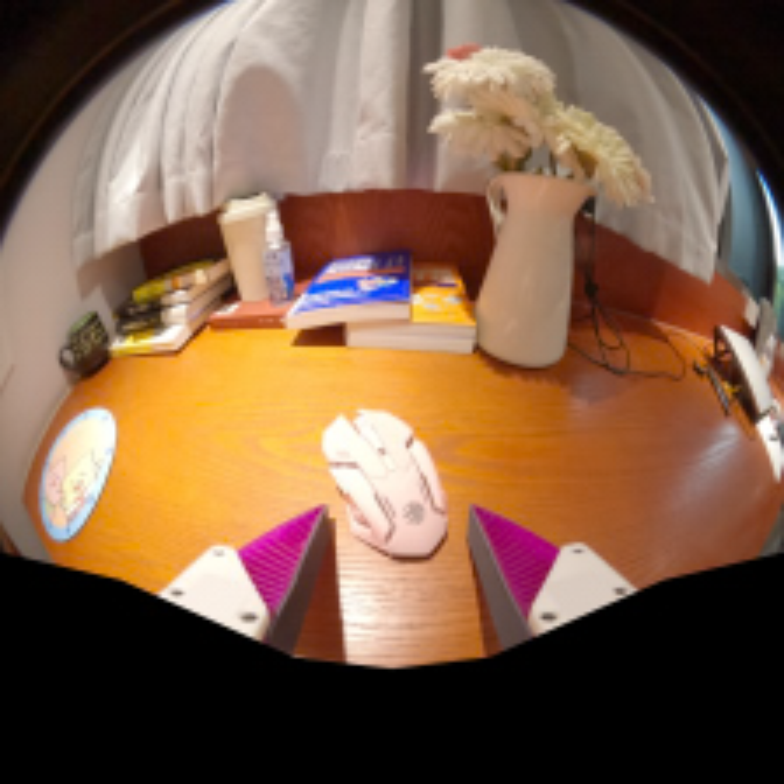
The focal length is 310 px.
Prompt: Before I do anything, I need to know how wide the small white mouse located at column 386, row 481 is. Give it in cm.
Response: 6.0 cm

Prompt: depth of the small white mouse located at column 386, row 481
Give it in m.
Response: 0.180 m

